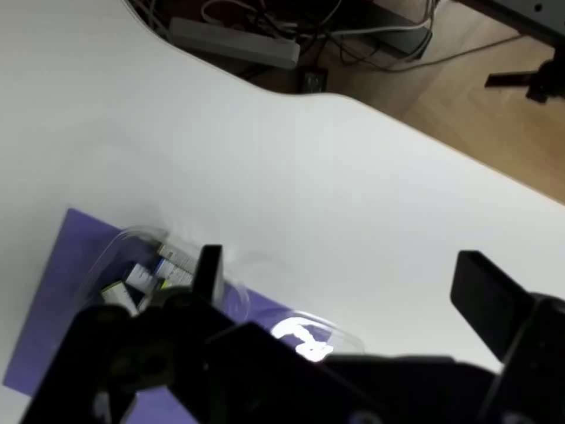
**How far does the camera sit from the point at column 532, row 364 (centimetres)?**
about 8.9 cm

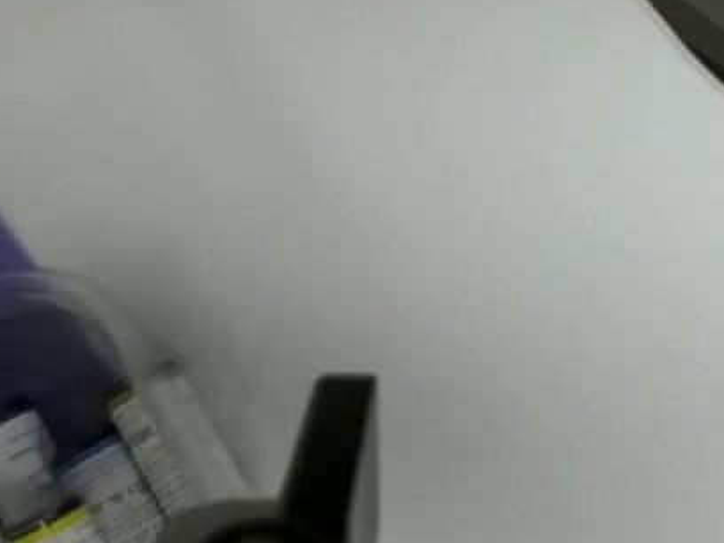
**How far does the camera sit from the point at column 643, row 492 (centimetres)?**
about 36.7 cm

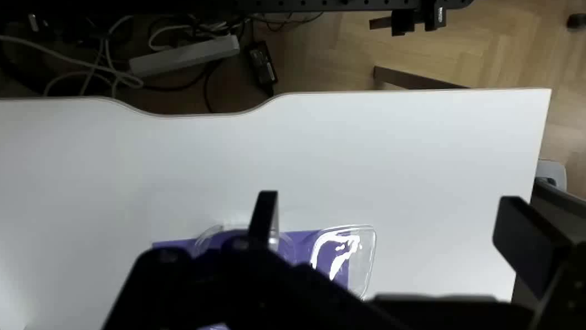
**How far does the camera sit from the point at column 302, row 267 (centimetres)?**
about 9.9 cm

